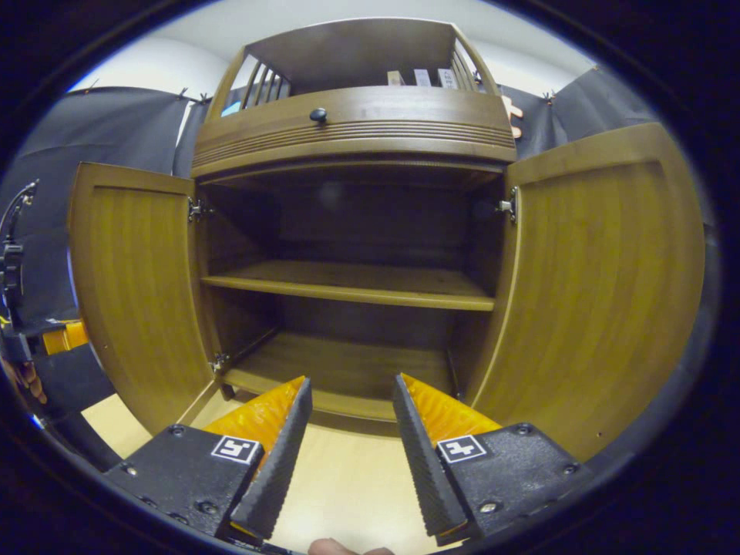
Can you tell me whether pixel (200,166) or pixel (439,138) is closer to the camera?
Pixel (439,138).
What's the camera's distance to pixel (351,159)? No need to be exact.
30 centimeters.
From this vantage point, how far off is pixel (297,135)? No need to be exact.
30 centimeters.
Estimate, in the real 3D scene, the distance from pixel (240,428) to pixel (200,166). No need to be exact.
47 centimeters.
